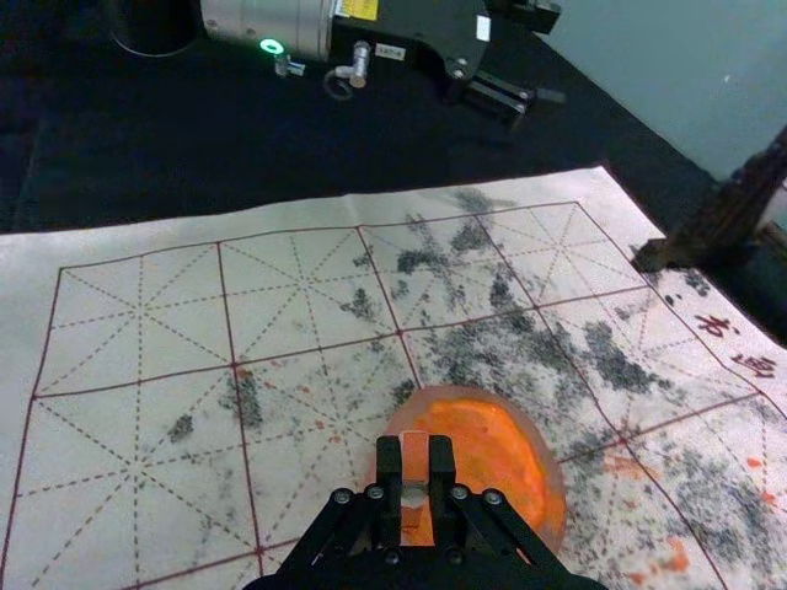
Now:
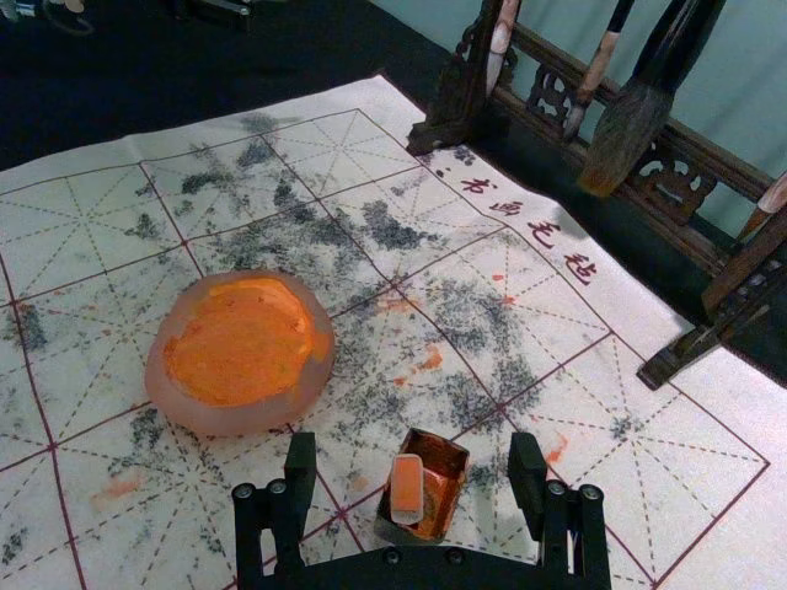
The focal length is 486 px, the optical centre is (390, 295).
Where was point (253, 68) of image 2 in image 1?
[469, 136]
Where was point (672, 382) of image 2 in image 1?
out of view
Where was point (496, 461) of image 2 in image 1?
out of view
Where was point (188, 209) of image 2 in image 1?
[404, 292]
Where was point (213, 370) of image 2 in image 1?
hidden
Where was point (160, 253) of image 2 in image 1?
[374, 339]
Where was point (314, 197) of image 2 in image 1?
[532, 303]
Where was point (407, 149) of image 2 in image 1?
[632, 262]
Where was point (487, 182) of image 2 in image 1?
[727, 323]
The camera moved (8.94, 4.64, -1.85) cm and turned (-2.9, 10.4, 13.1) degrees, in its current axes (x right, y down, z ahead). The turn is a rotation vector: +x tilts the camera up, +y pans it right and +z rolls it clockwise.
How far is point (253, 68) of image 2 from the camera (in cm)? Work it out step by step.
In image 1: (469, 136)
Lens distortion: small
Without the rotation = (469, 136) rotated by (2.9, -10.4, -13.1) degrees = (340, 106)
Disparity in x = 340 - 253 = 87 px
Pixels from centre = 340 - 390 = -50 px
Depth = (focal length * move right - pixels from centre * move ahead) / disparity = (486 * 8.94 - (-50) * (-1.85)) / 87 = (4344.84 - 92.5) / 87 = 4252.34 / 87 = 48.9 cm
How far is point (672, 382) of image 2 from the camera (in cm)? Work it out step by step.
In image 1: out of view, so can't triangulate
Depth ~ 27.9 cm
